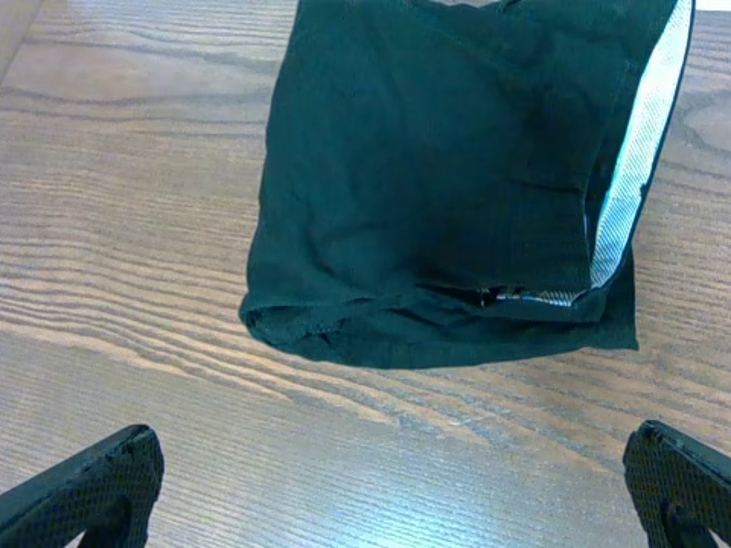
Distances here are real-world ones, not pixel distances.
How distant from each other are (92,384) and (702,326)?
1.414ft

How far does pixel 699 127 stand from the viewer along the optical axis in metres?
0.340

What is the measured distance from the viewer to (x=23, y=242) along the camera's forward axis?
0.437 metres

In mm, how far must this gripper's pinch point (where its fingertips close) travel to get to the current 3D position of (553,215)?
218

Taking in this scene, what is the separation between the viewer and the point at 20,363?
401mm

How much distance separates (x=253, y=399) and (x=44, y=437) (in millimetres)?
164

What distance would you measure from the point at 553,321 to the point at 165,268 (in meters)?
0.293

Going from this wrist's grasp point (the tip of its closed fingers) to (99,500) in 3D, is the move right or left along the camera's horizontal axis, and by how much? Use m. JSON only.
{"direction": "left", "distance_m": 0.046}

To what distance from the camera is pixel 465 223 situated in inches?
11.45

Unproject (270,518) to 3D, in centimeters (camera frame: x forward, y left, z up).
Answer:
(32.5, 6.2, -15.9)

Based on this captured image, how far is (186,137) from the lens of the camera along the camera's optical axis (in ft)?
1.426

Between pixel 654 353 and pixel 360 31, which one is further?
pixel 360 31

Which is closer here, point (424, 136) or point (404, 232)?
point (404, 232)

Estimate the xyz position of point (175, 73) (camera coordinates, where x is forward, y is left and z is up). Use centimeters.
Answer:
(46.0, 17.2, 18.2)

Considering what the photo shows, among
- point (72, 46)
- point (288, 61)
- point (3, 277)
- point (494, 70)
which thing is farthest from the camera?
point (72, 46)

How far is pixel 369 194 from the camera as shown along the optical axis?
0.313 meters

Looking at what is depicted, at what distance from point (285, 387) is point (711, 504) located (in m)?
0.304

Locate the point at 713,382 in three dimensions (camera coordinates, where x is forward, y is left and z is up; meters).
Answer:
(0.290, -0.215, -0.067)

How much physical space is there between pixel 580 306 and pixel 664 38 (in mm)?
174

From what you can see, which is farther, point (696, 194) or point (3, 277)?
point (3, 277)

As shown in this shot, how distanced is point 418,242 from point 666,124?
17.7 centimetres

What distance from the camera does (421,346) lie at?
1.073 feet

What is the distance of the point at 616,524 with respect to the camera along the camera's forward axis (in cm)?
28.0

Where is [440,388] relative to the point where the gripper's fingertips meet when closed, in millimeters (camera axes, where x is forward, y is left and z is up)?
(230, -45, -42)

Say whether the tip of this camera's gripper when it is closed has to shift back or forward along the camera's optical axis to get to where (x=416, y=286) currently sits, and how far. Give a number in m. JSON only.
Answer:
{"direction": "forward", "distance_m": 0.186}

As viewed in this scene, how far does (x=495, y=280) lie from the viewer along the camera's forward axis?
0.270 metres

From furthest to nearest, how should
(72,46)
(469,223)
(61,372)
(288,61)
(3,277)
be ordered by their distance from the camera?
(72,46) > (3,277) > (61,372) > (288,61) > (469,223)
